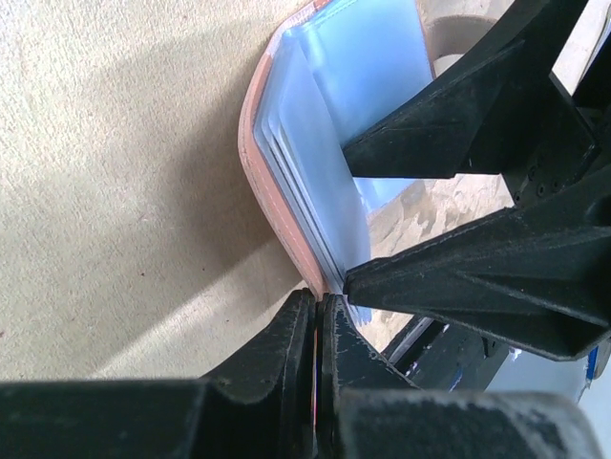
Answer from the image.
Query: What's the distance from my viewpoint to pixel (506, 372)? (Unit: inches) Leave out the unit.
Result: 16.6
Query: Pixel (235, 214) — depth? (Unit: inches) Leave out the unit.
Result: 6.5
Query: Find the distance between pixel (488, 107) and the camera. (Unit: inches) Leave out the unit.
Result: 6.2
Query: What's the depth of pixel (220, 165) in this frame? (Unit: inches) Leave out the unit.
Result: 6.1
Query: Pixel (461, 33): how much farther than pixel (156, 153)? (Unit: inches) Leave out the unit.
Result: 3.4
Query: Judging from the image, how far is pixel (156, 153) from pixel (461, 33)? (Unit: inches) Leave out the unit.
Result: 7.3
